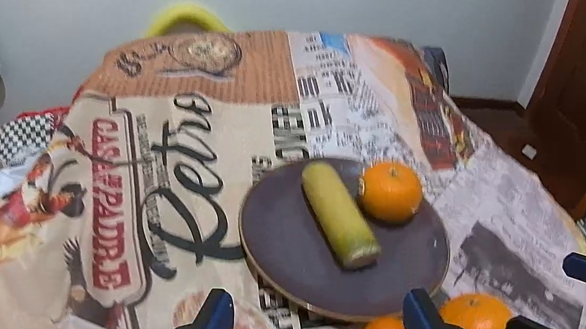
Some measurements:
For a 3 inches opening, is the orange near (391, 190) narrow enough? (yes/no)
Yes

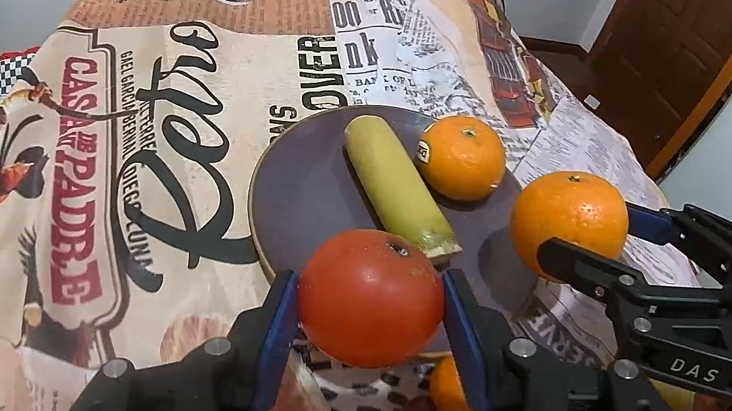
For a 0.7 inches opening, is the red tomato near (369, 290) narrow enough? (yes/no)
No

